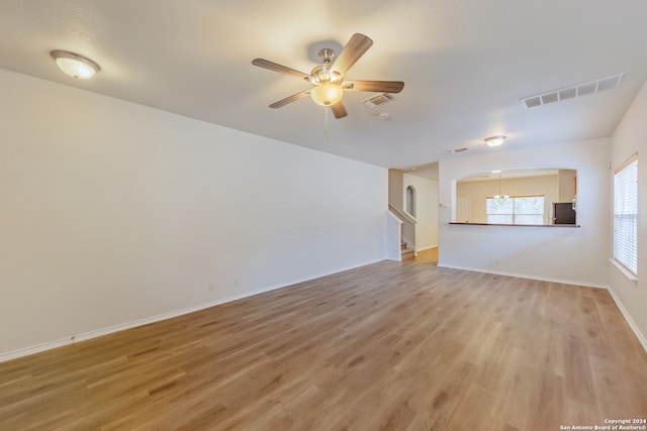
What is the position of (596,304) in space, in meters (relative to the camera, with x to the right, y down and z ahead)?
(3.92, 1.27, 3.65)

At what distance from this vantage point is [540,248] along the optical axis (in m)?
4.98

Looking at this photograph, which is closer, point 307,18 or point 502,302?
point 307,18

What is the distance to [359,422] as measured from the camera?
1648 mm

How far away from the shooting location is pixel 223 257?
3828 millimetres

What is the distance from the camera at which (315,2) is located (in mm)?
1607

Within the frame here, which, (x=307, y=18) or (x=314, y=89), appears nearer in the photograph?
(x=307, y=18)

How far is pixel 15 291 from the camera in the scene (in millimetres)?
2422

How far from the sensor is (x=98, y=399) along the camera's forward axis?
1.87 meters

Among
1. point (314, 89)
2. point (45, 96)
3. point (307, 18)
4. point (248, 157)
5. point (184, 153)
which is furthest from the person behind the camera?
point (248, 157)

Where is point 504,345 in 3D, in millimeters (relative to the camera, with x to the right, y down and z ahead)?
(1825, 1312, 2566)

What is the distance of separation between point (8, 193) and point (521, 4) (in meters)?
4.41

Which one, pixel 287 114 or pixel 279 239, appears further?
pixel 279 239

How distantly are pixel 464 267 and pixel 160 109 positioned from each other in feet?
21.4

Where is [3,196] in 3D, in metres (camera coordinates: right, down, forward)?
(-2.97, -0.18, 2.37)

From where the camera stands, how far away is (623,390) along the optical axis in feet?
6.25

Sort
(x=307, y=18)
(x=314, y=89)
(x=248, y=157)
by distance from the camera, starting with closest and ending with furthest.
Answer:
(x=307, y=18), (x=314, y=89), (x=248, y=157)

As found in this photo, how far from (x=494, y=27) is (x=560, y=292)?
447cm

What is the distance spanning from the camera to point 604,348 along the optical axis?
2484 millimetres

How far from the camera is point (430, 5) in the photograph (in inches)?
63.7

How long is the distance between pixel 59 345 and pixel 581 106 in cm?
642

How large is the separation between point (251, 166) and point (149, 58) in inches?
82.2

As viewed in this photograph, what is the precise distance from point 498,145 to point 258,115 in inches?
173
